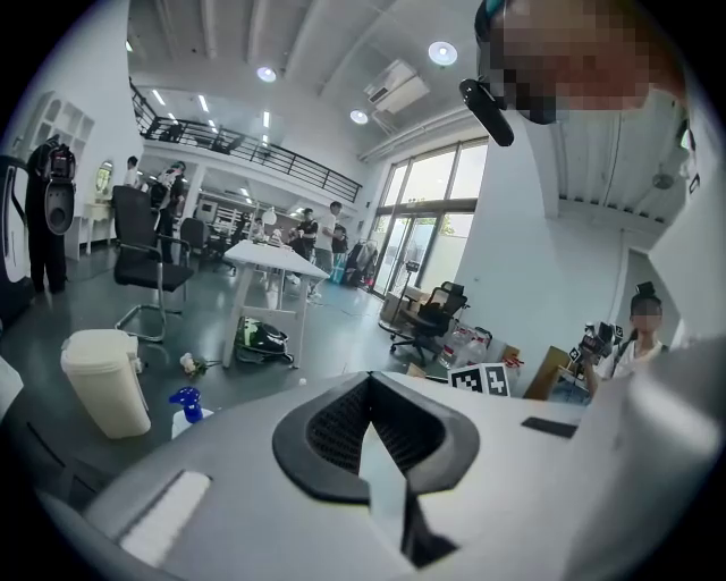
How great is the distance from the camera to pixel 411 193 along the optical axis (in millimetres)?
4093

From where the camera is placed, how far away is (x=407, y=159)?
4284mm

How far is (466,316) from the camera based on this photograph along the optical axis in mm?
2330

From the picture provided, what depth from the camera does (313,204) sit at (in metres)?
5.370

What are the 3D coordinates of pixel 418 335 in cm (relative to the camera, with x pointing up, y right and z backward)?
(-58.0, 65.8, -198.9)

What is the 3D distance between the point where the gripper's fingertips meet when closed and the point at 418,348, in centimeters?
194.4

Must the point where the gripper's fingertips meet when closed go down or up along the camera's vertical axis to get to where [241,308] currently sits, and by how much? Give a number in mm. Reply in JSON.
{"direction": "down", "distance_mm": 60}

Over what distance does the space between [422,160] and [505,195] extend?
2845mm

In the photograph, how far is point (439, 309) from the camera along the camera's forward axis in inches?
82.05

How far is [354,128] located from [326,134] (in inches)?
40.54

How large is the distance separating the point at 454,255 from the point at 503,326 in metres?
1.528

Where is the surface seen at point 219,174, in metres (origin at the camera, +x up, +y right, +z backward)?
(3.485, -4.420, -3.717)

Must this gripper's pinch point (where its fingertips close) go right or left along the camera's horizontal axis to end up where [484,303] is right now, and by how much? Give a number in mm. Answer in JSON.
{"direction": "right", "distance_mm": 1716}

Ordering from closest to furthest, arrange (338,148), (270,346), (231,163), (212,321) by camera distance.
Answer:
(270,346) → (212,321) → (231,163) → (338,148)

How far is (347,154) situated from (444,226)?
4.398m

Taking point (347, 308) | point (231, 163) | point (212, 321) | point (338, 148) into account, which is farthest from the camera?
point (338, 148)

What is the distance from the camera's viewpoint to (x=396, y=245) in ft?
13.909

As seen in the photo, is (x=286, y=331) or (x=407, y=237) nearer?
(x=286, y=331)

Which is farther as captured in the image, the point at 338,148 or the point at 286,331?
the point at 338,148

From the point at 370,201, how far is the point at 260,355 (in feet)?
16.907

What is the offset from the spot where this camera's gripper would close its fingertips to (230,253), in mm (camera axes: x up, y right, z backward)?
(228, -686, -627)

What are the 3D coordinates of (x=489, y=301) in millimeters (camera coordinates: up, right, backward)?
(-191, 1766, -2092)

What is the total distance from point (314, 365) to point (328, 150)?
624.6 centimetres

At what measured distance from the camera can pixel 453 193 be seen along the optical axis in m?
3.075

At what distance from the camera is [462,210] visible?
2.842 metres

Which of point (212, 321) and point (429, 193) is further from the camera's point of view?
point (429, 193)

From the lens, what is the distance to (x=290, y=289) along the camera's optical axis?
2.811 meters
